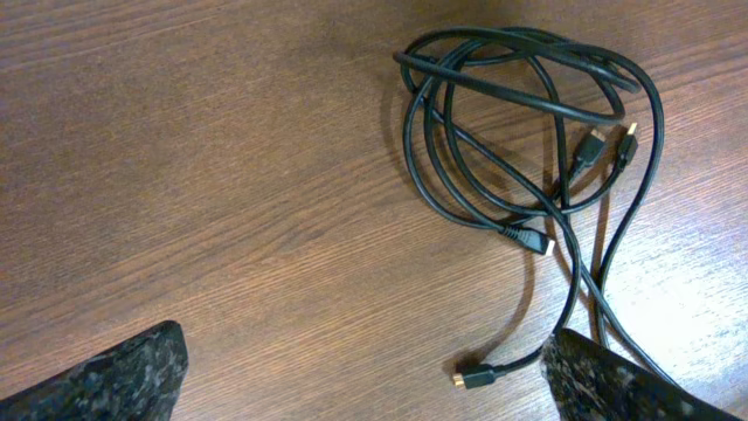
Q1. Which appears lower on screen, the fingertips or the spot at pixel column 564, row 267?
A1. The fingertips.

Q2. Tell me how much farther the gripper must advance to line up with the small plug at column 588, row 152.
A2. About 19.9 cm.

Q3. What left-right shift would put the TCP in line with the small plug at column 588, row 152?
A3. Right 15.8 cm.

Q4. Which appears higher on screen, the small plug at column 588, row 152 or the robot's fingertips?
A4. The small plug at column 588, row 152.

